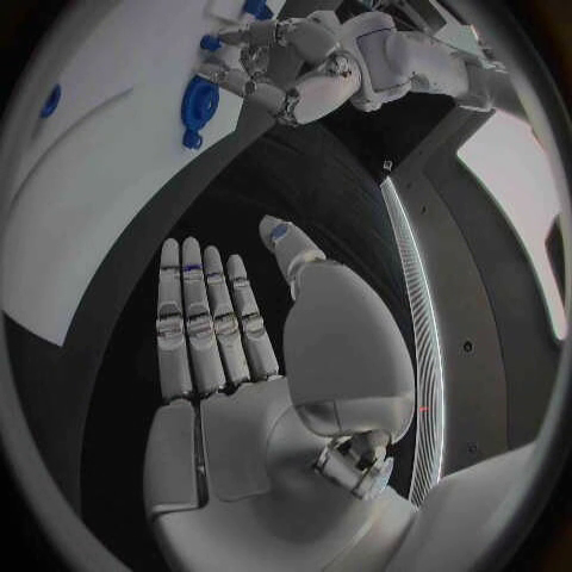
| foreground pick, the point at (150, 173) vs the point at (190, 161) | The point at (150, 173) |
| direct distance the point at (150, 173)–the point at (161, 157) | 0.019 m |
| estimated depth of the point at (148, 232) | 0.172 m |
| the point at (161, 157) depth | 0.125 m |
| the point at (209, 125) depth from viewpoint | 0.181 m |
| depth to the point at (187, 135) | 0.143 m |
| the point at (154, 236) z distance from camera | 0.190 m |
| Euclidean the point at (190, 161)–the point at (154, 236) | 0.104 m |
